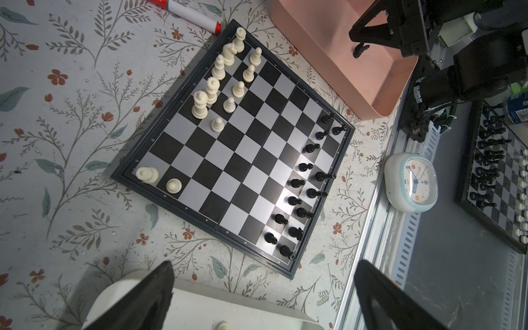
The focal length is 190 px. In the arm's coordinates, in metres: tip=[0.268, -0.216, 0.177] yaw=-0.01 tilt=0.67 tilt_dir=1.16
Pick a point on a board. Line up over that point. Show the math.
Board: pixel (235, 167)
Going straight down, the gripper lands at: (227, 225)
Gap right in the image ≈ 0.008 m
Gap up in the image ≈ 0.068 m
Image right, in the arm's axes = (cos(yaw), sin(yaw)) = (cos(-0.01), sin(-0.01)) = (1.000, -0.010)
Image up, in the arm's axes = (-sin(yaw), cos(yaw)) = (0.010, 1.000)
Move = gap right · image right + gap up · image up = 0.008 · (1.000, -0.010) + 0.068 · (0.010, 1.000) = (0.009, 0.068) m
New position = tip + move = (0.268, -0.216) + (0.009, 0.068) = (0.277, -0.148) m
Length of the move = √(0.009² + 0.068²) = 0.069 m
Already lined up (within 0.02 m)? 0.069 ≥ 0.02, so no
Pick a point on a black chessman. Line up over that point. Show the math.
Black chessman: pixel (305, 166)
Going straight down, the gripper lands at: (227, 225)
Gap right in the image ≈ 0.107 m
Gap up in the image ≈ 0.073 m
Image right, in the arm's axes = (cos(yaw), sin(yaw)) = (cos(-0.01), sin(-0.01)) = (1.000, -0.010)
Image up, in the arm's axes = (-sin(yaw), cos(yaw)) = (0.010, 1.000)
Move = gap right · image right + gap up · image up = 0.107 · (1.000, -0.010) + 0.073 · (0.010, 1.000) = (0.108, 0.072) m
New position = tip + move = (0.268, -0.216) + (0.108, 0.072) = (0.376, -0.144) m
Length of the move = √(0.108² + 0.072²) = 0.130 m
Already lined up (within 0.02 m)? 0.130 ≥ 0.02, so no
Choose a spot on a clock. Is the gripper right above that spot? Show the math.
Clock: pixel (411, 183)
Going straight down, the gripper lands at: (227, 225)
Gap right in the image ≈ 0.332 m
Gap up in the image ≈ 0.053 m
Image right, in the arm's axes = (cos(yaw), sin(yaw)) = (cos(-0.01), sin(-0.01)) = (1.000, -0.010)
Image up, in the arm's axes = (-sin(yaw), cos(yaw)) = (0.010, 1.000)
Move = gap right · image right + gap up · image up = 0.332 · (1.000, -0.010) + 0.053 · (0.010, 1.000) = (0.333, 0.050) m
New position = tip + move = (0.268, -0.216) + (0.333, 0.050) = (0.601, -0.166) m
Length of the move = √(0.333² + 0.050²) = 0.337 m
Lined up (within 0.02 m)? 0.337 ≥ 0.02, so no
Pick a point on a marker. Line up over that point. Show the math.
Marker: pixel (197, 17)
Going straight down, the gripper lands at: (227, 225)
Gap right in the image ≈ -0.048 m
Gap up in the image ≈ 0.261 m
Image right, in the arm's axes = (cos(yaw), sin(yaw)) = (cos(-0.01), sin(-0.01)) = (1.000, -0.010)
Image up, in the arm's axes = (-sin(yaw), cos(yaw)) = (0.010, 1.000)
Move = gap right · image right + gap up · image up = -0.048 · (1.000, -0.010) + 0.261 · (0.010, 1.000) = (-0.045, 0.261) m
New position = tip + move = (0.268, -0.216) + (-0.045, 0.261) = (0.223, 0.045) m
Length of the move = √((-0.045)² + 0.261²) = 0.265 m
Already lined up (within 0.02 m)? 0.265 ≥ 0.02, so no
